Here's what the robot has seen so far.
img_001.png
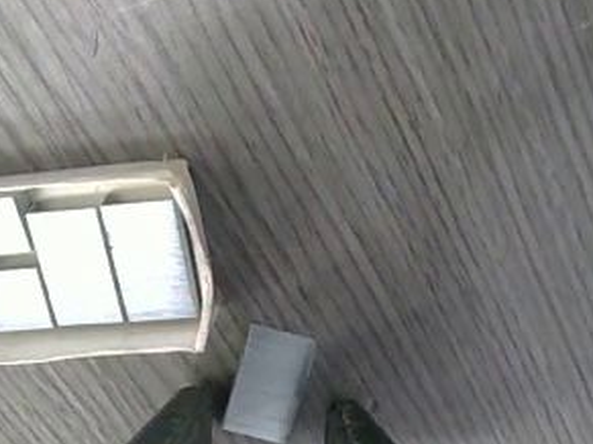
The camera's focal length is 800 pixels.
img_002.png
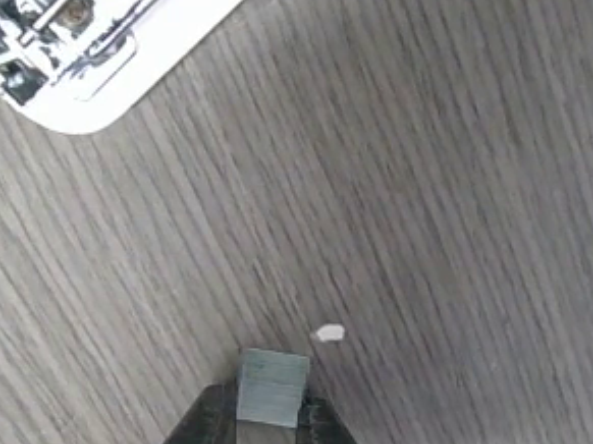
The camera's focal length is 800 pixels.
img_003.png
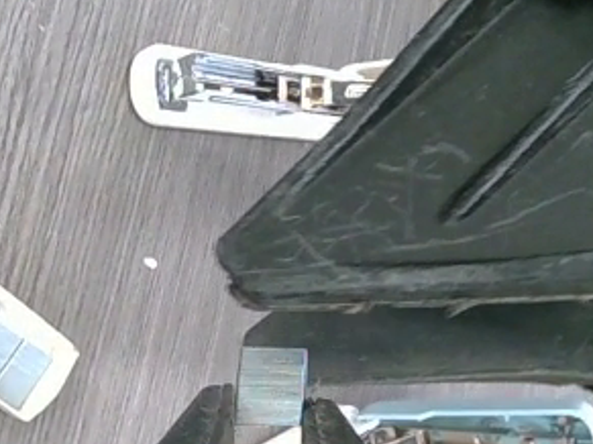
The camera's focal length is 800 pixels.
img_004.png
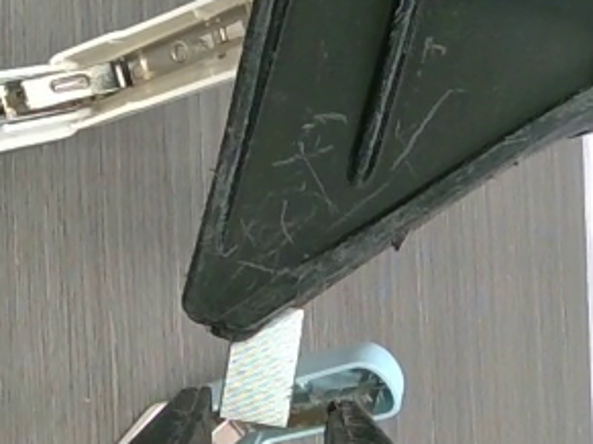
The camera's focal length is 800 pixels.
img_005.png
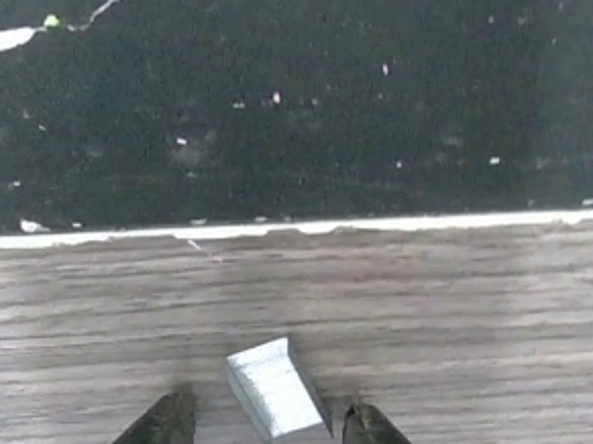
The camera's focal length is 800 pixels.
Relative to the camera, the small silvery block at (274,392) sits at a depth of 15 centimetres.
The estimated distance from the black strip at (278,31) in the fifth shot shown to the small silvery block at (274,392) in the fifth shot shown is 7 centimetres.
